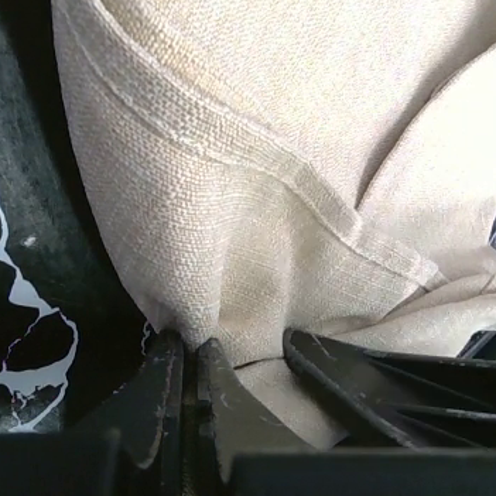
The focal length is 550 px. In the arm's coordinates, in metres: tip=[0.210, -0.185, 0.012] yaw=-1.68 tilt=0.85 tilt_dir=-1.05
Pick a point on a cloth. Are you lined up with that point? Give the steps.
Cloth: at (301, 109)
Spot straight below the gripper: (175, 337)
Error right in the picture ≈ 0.045 m
Error up in the picture ≈ 0.058 m
Picture right, in the arm's axes = (cos(yaw), sin(yaw)) = (cos(-1.68), sin(-1.68)) = (-0.109, -0.994)
Picture up, in the arm's axes = (-sin(yaw), cos(yaw)) = (0.994, -0.109)
Move = error right × picture right + error up × picture up = 0.045 × (-0.109, -0.994) + 0.058 × (0.994, -0.109) = (0.053, -0.051) m
New position = tip + move = (0.210, -0.185) + (0.053, -0.051) = (0.263, -0.236) m
Distance to move = √(0.053² + (-0.051)²) = 0.074 m
Lined up (within 0.02 m)? 0.074 ≥ 0.02, so no
